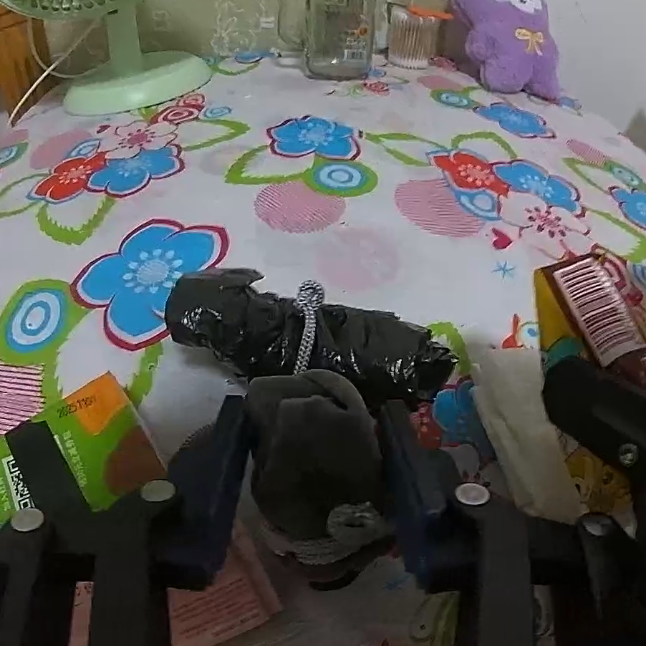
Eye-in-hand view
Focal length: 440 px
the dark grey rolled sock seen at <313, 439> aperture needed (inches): 1.1
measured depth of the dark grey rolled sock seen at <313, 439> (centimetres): 9.6
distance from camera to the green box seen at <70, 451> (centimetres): 12.3
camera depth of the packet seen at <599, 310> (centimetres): 9.5
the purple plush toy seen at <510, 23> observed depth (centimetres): 42.0
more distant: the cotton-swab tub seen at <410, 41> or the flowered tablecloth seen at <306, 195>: cotton-swab tub
